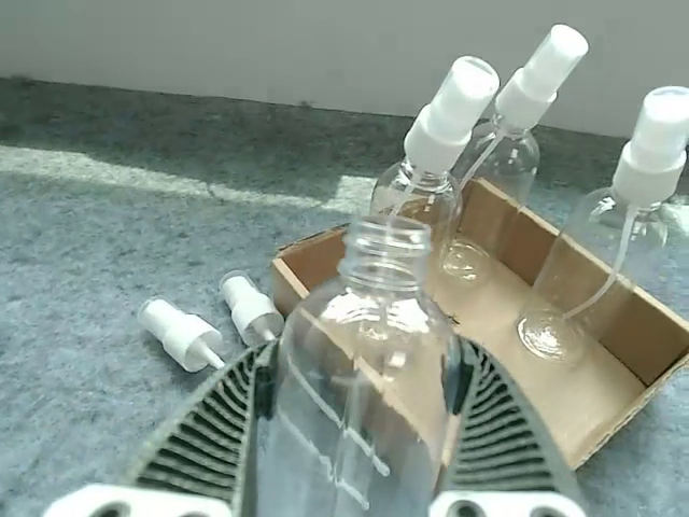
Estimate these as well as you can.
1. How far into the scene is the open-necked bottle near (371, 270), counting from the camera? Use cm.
11.2 cm.
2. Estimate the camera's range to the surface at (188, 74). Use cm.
42.4 cm.
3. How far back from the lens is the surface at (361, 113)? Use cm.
44.2 cm.
